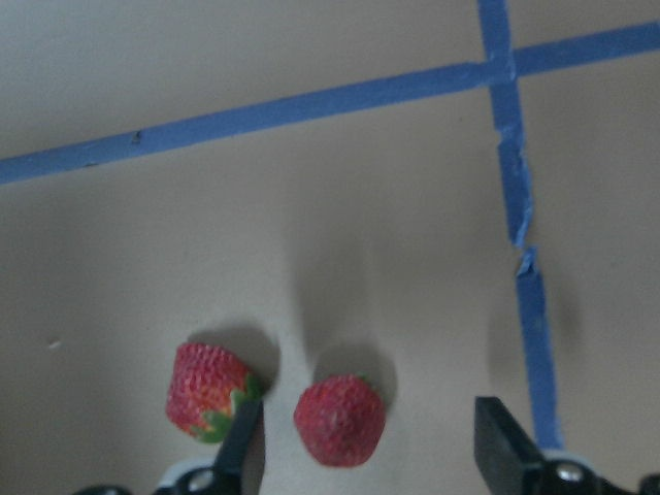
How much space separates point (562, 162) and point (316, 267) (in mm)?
95

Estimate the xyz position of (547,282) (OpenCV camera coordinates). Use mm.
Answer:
(76, 12, 170)

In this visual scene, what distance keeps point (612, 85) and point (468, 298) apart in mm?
88

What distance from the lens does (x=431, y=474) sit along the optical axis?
0.178 metres

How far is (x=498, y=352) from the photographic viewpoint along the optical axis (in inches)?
6.80

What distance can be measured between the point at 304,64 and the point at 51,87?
103mm

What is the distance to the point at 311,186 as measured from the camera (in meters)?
0.179

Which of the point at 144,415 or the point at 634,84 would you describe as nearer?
the point at 634,84

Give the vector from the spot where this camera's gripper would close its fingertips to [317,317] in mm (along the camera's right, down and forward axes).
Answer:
(-18, -32, 20)

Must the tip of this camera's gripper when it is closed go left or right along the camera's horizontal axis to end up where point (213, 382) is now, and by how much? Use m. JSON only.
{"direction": "left", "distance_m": 0.052}

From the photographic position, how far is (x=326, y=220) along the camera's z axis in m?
0.178

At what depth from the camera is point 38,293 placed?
0.640 feet

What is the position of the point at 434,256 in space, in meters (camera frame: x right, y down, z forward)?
(0.037, 0.003, 0.174)

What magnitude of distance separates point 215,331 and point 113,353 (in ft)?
0.143

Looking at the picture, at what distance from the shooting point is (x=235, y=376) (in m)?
0.167

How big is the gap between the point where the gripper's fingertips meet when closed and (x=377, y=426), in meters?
0.005

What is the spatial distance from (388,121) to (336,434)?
0.362 ft

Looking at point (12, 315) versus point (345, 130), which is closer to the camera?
point (345, 130)

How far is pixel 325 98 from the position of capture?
17.6 cm

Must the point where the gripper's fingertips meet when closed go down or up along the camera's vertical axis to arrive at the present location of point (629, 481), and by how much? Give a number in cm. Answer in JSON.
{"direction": "down", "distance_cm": 2.5}

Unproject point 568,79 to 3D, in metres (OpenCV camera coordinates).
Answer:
(0.082, -0.059, 0.166)

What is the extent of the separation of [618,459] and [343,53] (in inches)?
6.93

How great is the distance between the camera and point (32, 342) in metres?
0.196

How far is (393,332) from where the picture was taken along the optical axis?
0.582ft

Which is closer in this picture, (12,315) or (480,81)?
(480,81)
